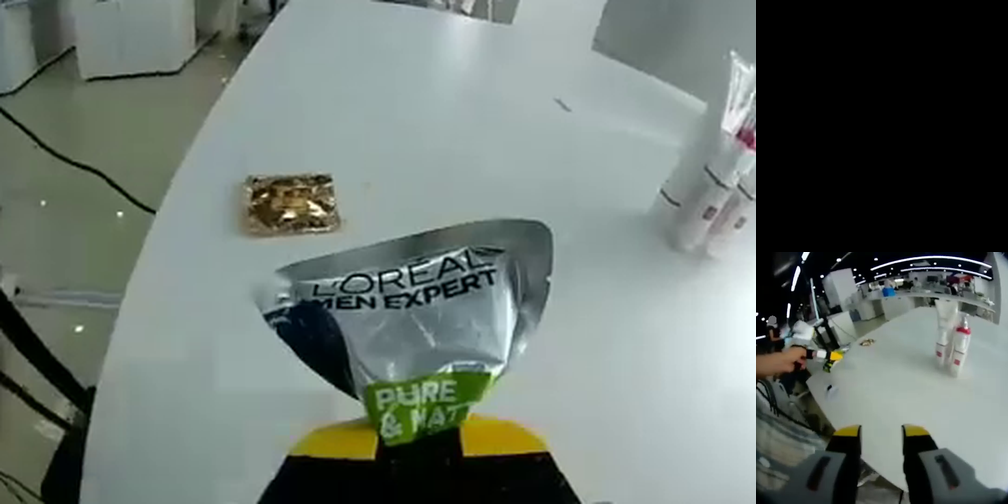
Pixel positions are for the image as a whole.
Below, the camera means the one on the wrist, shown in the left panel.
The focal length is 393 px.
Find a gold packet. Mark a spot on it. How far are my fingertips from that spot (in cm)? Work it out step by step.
Where the fingertips would meet: pixel (402, 386), depth ≈ 12.4 cm
Gold packet: pixel (292, 205), depth ≈ 24.3 cm
Ahead = object depth - fingertip depth = 24.3 - 12.4 = 11.9 cm
Right of the fingertips ≈ -7.3 cm
Down from the fingertips ≈ -6.9 cm
Straight-line distance = √(ahead² + right² + down²) = √(11.9² + (-7.3)² + (-6.9)²) = 15.6 cm
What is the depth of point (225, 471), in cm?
12.5
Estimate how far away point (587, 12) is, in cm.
230.8
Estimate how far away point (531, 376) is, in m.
0.191
